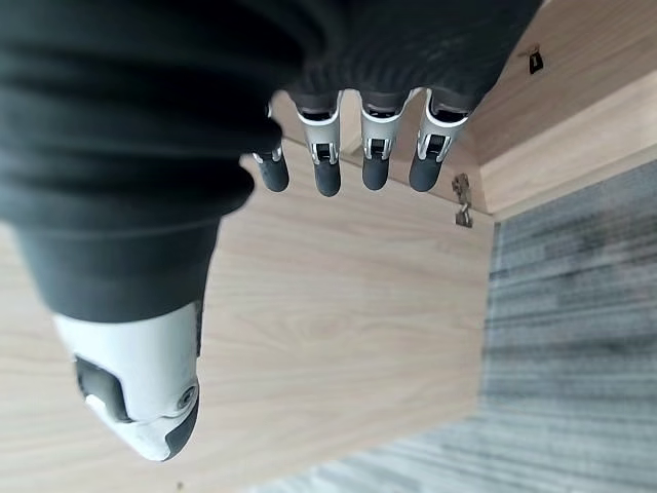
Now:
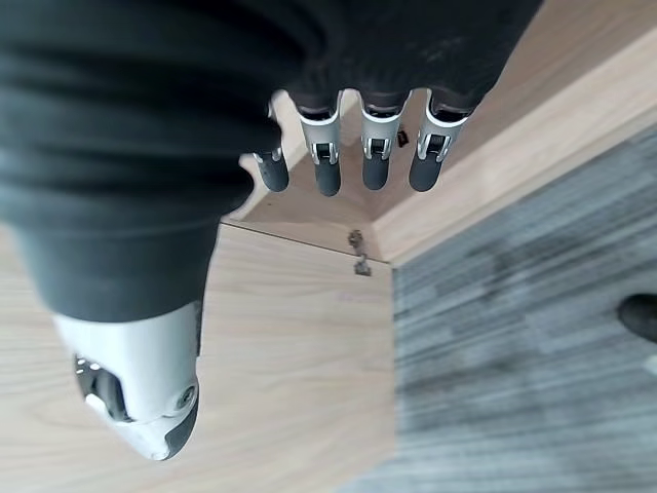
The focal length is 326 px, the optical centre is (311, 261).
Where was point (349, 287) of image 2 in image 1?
[448, 237]
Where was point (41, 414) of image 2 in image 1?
hidden
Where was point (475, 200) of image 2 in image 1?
[625, 149]
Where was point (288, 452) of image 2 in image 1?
[370, 390]
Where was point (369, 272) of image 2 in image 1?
[469, 223]
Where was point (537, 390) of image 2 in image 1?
[653, 376]
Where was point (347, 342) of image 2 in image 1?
[437, 296]
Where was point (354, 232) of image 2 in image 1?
[460, 176]
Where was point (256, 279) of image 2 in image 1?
[355, 220]
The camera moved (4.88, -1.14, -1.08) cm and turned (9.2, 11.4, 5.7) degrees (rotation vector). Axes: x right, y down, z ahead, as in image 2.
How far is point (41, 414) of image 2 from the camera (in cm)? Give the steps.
Same point in image 1: hidden, so can't triangulate
Depth by eye ~ 29.8 cm
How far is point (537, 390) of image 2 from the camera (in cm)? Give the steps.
Same point in image 1: (653, 376)
Lens distortion: too large to triangulate
Depth by eye ~ 57.1 cm
